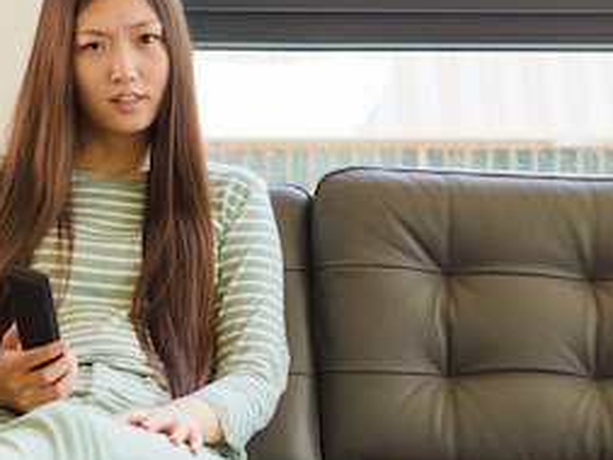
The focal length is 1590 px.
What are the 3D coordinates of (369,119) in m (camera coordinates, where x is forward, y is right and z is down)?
(2.98, 0.12, -0.21)

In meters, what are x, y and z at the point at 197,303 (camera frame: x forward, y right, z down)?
(2.07, -0.14, 0.10)

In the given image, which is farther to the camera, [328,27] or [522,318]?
[328,27]

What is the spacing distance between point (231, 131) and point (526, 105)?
22.0 inches

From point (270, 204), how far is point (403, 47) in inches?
27.2

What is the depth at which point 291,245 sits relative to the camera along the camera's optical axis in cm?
236

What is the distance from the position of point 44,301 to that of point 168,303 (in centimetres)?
34

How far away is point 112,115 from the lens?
7.02ft

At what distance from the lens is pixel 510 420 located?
90.1 inches

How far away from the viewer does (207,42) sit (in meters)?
2.84

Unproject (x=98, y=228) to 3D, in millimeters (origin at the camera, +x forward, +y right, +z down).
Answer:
(2138, -281, -2)

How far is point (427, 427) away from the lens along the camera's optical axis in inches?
89.7

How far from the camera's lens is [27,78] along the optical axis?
7.10ft

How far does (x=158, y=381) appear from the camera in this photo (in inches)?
79.6

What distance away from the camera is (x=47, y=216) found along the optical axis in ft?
6.96

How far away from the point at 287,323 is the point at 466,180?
0.36 metres

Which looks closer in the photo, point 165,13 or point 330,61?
point 165,13

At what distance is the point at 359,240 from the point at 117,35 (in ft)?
1.61

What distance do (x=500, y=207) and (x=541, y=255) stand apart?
0.31 ft

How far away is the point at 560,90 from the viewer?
298 centimetres

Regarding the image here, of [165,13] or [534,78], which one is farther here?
[534,78]
